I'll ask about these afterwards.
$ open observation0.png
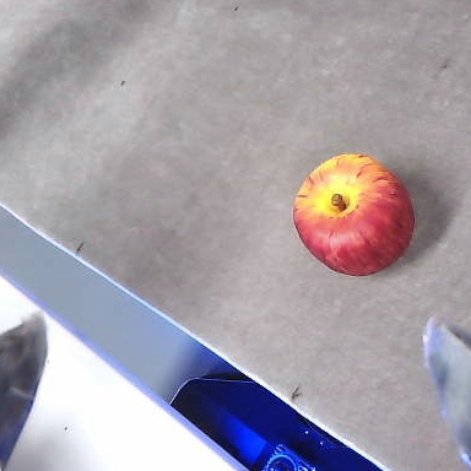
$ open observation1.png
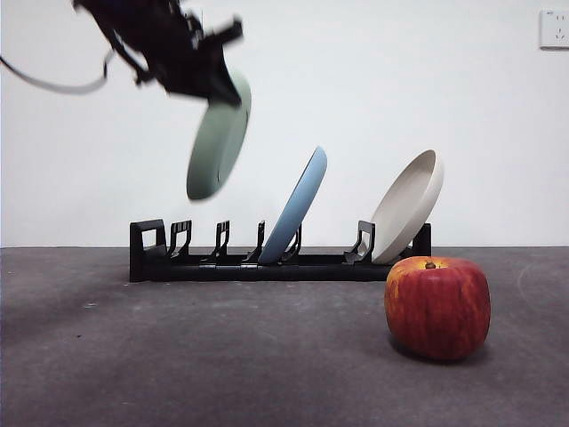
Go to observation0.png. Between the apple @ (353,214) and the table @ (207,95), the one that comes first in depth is the apple.
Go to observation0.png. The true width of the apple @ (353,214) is 2.9 inches.
